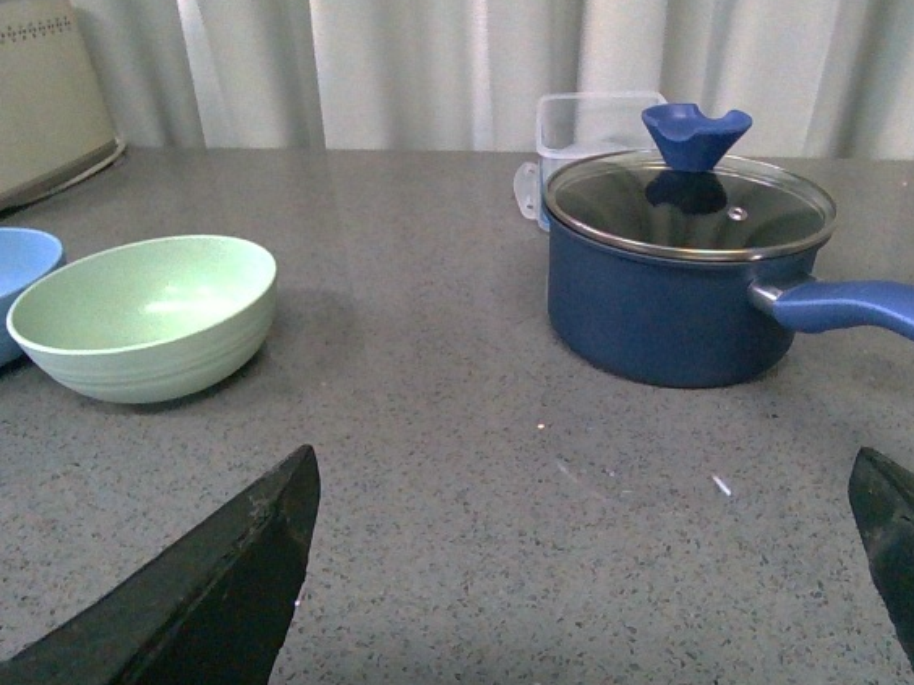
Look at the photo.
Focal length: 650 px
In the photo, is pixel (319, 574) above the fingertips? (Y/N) N
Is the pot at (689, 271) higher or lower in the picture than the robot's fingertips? higher
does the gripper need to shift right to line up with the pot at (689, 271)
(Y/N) Y
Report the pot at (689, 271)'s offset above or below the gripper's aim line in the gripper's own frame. 2.9 inches down
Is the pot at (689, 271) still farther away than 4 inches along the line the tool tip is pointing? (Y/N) Y
